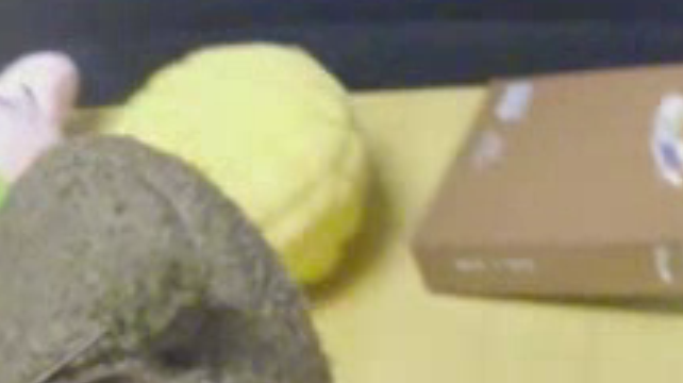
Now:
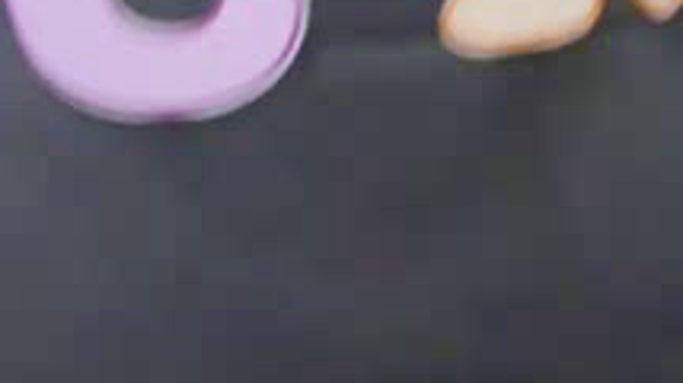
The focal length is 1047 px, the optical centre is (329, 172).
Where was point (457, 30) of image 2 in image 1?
out of view
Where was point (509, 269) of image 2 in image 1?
out of view
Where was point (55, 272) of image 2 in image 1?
out of view
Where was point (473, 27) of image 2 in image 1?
out of view
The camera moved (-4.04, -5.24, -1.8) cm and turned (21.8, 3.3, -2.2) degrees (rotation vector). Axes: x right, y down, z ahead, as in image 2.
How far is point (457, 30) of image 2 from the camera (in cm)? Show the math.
In image 1: out of view, so can't triangulate
Depth ~ 82.6 cm
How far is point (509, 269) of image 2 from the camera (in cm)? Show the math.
In image 1: out of view, so can't triangulate
Depth ~ 86.5 cm
